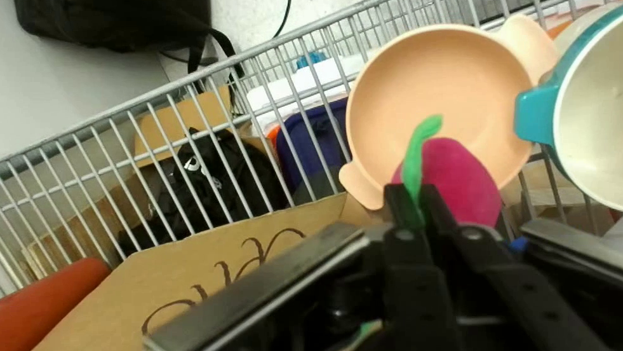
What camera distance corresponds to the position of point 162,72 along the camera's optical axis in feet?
3.704

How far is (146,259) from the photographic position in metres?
0.411

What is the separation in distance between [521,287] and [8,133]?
81.6 centimetres

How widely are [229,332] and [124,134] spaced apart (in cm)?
80.8

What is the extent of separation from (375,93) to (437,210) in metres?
0.173

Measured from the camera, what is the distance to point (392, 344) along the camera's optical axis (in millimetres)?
89

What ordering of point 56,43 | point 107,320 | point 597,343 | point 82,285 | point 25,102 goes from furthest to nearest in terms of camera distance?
point 56,43 > point 25,102 > point 82,285 > point 107,320 > point 597,343

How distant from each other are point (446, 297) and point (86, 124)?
1.316ft

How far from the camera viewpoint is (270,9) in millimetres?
1057

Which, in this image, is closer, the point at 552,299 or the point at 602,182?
the point at 552,299

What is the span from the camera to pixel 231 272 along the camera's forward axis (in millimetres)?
322

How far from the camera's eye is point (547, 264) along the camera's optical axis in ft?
0.373

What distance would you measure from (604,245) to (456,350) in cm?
7.0

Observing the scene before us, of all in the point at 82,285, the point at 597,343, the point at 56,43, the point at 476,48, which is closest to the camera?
the point at 597,343

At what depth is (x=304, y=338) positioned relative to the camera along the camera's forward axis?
104 millimetres

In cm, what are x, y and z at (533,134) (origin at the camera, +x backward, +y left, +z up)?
(-26.2, -12.8, 2.4)

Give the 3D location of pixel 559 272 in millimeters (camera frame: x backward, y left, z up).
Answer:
(-111, -61, -24)

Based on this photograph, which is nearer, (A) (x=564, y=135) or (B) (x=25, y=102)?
(A) (x=564, y=135)

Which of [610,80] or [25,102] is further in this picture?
[25,102]

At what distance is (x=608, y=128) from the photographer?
30.3 cm

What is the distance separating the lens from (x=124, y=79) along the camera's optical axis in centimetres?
99.4

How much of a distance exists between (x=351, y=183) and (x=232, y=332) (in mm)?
230

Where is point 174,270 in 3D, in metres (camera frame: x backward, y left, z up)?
(-0.364, 0.105, -0.073)
